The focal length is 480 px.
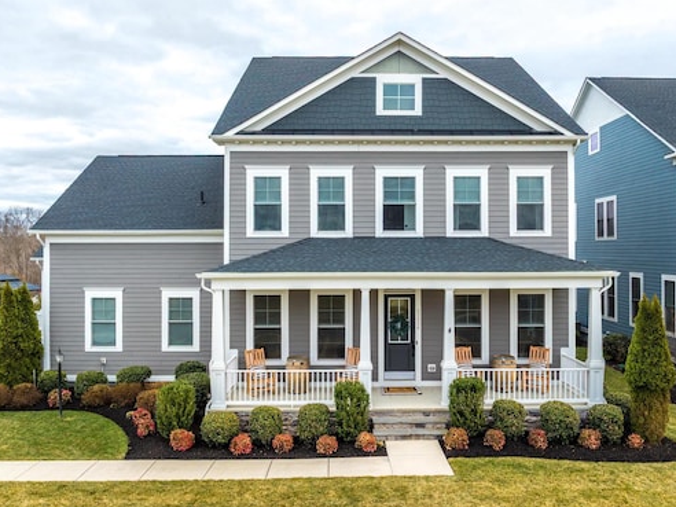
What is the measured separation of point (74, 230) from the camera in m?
14.0

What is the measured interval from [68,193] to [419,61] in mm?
11452

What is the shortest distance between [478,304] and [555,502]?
5.69 metres

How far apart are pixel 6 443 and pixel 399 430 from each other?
26.4 ft

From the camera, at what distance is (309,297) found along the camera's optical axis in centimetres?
1259

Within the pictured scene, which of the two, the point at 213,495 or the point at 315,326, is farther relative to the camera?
the point at 315,326

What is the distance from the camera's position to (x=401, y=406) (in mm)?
10810

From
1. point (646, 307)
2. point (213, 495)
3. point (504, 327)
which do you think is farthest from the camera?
point (504, 327)

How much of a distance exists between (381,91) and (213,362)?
27.3ft

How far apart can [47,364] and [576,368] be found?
14212 millimetres

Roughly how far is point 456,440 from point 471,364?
3.03 metres

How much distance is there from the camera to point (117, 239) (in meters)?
14.2

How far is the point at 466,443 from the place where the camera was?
9509 millimetres

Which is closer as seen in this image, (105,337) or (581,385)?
(581,385)

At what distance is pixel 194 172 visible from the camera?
16.4 meters

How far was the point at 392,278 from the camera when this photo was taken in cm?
1051

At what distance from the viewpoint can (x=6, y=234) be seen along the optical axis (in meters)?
64.8

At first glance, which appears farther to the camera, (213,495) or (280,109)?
(280,109)

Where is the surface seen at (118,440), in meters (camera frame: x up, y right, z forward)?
(-3.86, -4.53, 10.28)

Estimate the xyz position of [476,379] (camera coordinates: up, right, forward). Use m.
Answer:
(-2.63, 2.90, 9.97)

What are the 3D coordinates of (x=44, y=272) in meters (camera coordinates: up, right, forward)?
(-0.54, -8.43, 14.23)

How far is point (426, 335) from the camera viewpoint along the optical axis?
12559mm

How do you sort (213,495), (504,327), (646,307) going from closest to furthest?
(213,495) → (646,307) → (504,327)
